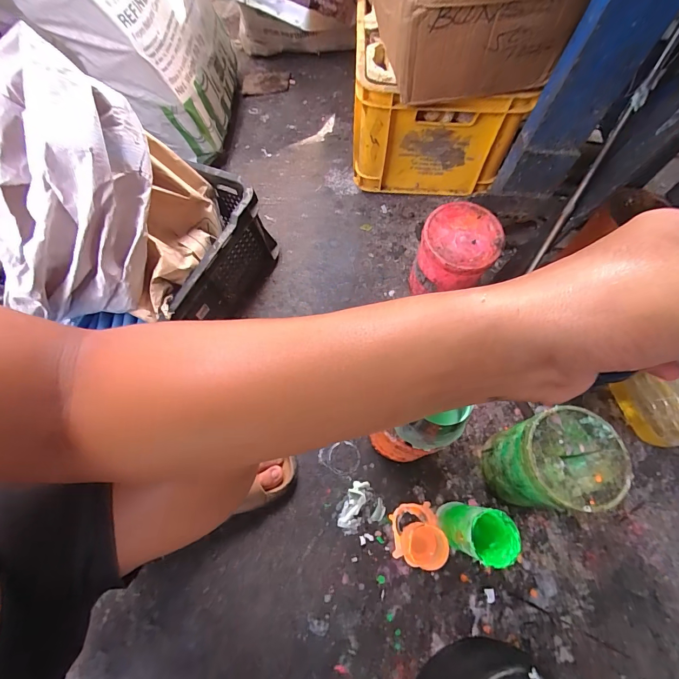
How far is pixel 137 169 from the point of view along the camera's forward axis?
0.517m

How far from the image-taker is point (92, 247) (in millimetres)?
524

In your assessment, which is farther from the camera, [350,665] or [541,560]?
[541,560]

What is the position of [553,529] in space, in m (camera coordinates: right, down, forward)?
(0.353, 0.313, 0.604)

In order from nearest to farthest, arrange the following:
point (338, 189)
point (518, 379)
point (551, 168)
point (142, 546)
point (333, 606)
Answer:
point (518, 379) → point (142, 546) → point (333, 606) → point (551, 168) → point (338, 189)

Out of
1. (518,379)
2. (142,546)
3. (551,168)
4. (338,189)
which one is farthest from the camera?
(338,189)

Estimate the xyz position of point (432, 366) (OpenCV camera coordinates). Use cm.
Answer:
(4.0, 1.2, 15.8)

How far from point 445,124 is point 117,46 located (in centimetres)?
63.8

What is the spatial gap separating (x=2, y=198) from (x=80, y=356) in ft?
1.815

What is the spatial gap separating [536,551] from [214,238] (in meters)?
0.756

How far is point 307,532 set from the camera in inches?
23.76

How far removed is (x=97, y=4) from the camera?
25.25 inches

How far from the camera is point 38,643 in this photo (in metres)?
0.363

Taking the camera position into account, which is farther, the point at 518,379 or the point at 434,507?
the point at 434,507

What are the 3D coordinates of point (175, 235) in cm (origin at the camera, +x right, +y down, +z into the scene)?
(-28.6, -18.2, 64.0)

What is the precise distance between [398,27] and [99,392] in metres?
0.658

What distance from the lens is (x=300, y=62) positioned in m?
1.025

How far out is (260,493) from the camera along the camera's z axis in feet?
1.971

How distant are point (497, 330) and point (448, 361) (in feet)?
0.075

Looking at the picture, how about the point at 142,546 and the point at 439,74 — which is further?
the point at 439,74

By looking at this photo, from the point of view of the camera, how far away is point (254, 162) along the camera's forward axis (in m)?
0.927

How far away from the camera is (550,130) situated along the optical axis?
1.945ft

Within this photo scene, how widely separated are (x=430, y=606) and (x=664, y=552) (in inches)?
15.51
